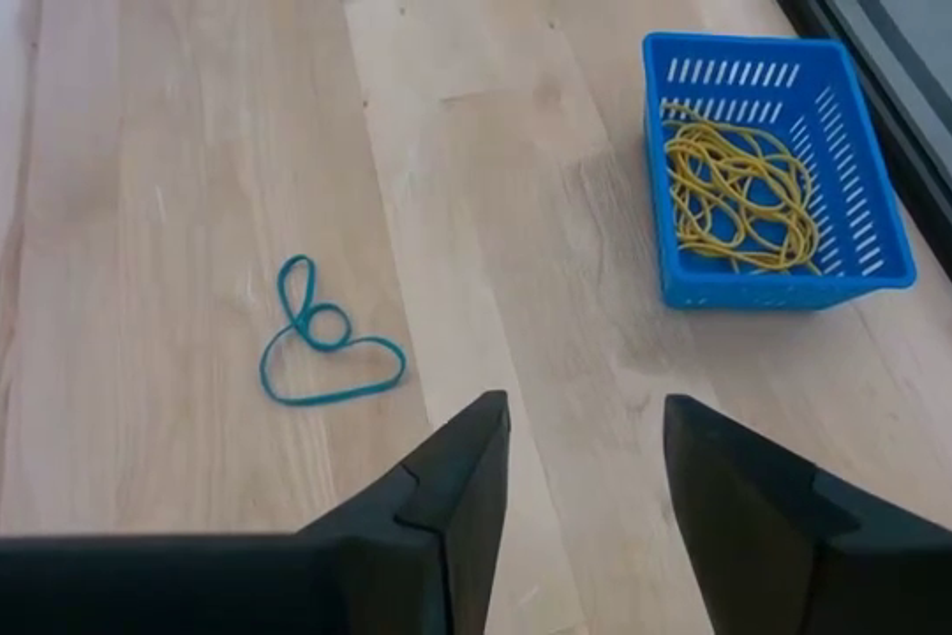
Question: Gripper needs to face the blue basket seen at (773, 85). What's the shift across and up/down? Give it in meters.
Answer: 0.128 m right and 0.067 m up should do it.

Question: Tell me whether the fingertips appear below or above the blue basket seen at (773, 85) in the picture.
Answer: The fingertips appear below the blue basket seen at (773, 85) in the picture.

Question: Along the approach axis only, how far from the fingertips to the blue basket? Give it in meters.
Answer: 0.262 m or so.

